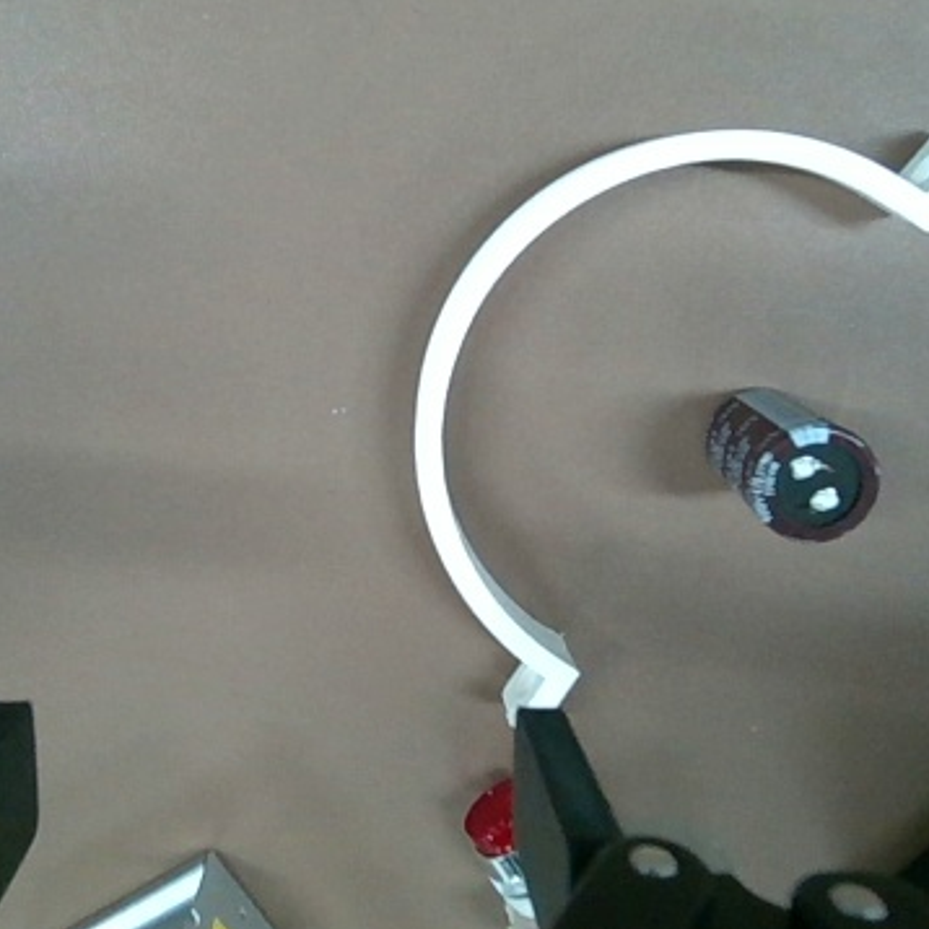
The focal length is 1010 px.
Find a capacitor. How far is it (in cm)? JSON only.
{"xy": [803, 470], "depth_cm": 24.2}
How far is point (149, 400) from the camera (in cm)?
29.9
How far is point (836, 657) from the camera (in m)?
0.30
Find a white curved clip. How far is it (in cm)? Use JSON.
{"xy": [925, 193], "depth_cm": 24.6}
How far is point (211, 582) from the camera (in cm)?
30.9
